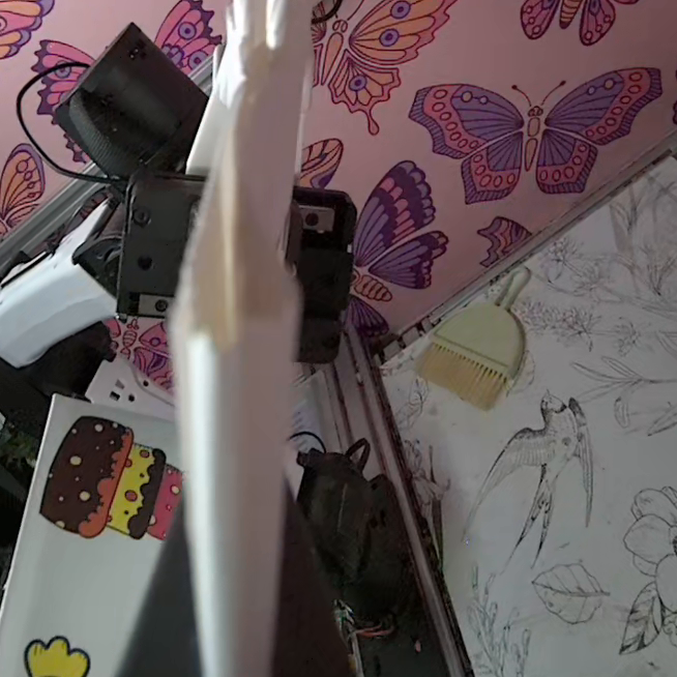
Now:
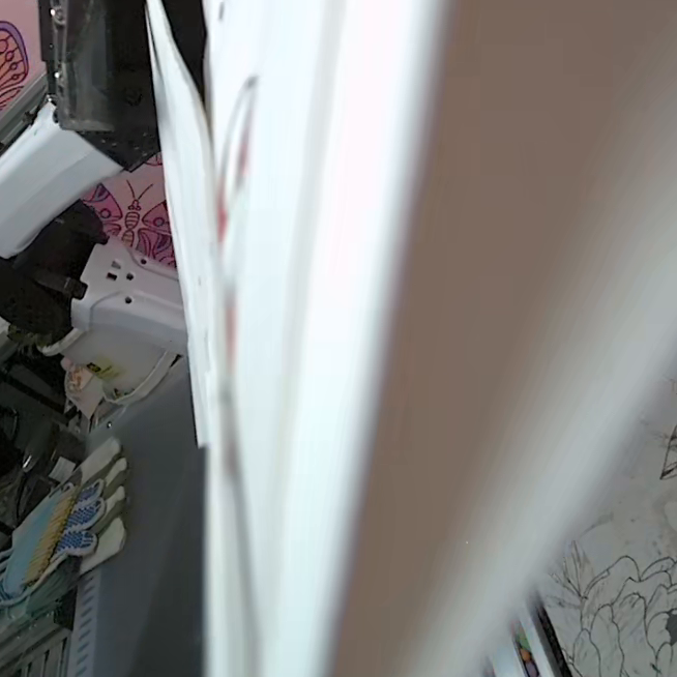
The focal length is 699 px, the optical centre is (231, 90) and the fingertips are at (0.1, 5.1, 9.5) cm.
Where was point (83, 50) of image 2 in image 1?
[134, 250]
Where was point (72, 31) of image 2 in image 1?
[132, 240]
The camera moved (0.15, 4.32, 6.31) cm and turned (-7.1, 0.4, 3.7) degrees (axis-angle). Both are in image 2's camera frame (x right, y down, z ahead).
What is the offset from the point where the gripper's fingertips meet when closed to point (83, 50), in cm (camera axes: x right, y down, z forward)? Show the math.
In image 1: (134, 250)
Lens distortion: small, but non-square pixels can throw off triangulation
Depth ≈ 24.3 cm
Right of the camera = (x - centre x) × depth / focal length = (83 - 231) × 24.3 / 699 = -5.1 cm
Down from the camera = (y - centre y) × depth / focal length = (50 - 90) × 24.3 / 699 = -1.4 cm
From the fingertips = (right, down, depth) - fingertips = (-5.1, -1.4, 24.3) - (0.1, 5.1, 9.5) = (-5.2, -6.5, 14.8) cm
Would closing now pinch that exact spot? no
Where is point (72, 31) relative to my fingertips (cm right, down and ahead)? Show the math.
In image 1: (132, 240)
Lens distortion: small, but non-square pixels can throw off triangulation
Depth ≈ 23.8 cm
Right of the camera = (x - centre x) × depth / focal length = (72 - 231) × 23.8 / 699 = -5.4 cm
Down from the camera = (y - centre y) × depth / focal length = (31 - 90) × 23.8 / 699 = -2.0 cm
From the fingertips = (right, down, depth) - fingertips = (-5.4, -2.0, 23.8) - (0.1, 5.1, 9.5) = (-5.5, -7.1, 14.3) cm
Would closing now pinch that exact spot? no
